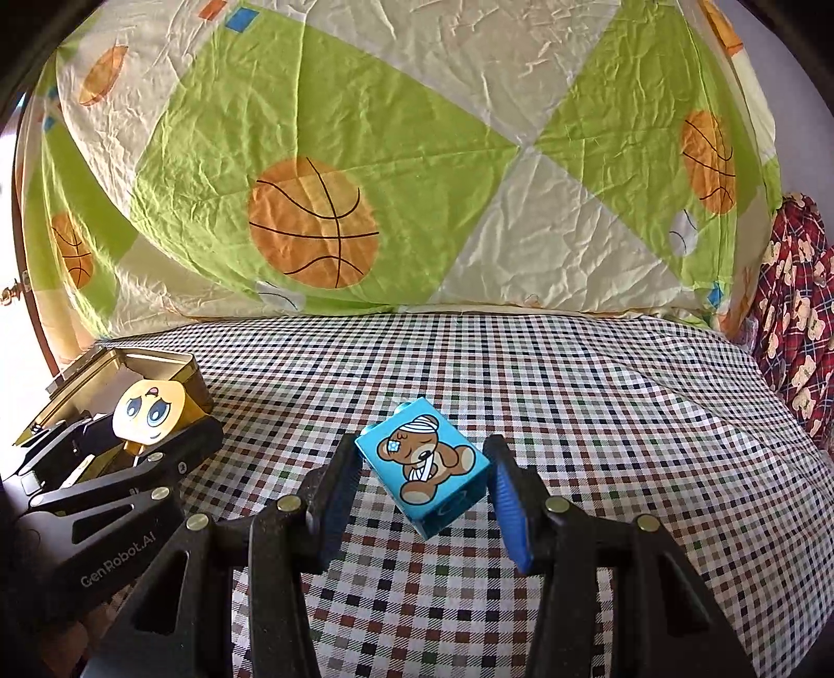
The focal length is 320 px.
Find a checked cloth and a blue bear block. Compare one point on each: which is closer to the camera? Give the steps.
Checked cloth: pixel (641, 415), depth ≈ 22.6 cm
Blue bear block: pixel (432, 472), depth ≈ 9.8 cm
Depths: 9.8 < 22.6
Closer to the camera: blue bear block
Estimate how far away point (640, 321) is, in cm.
35.7
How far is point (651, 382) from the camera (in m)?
0.26
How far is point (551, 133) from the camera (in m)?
0.26
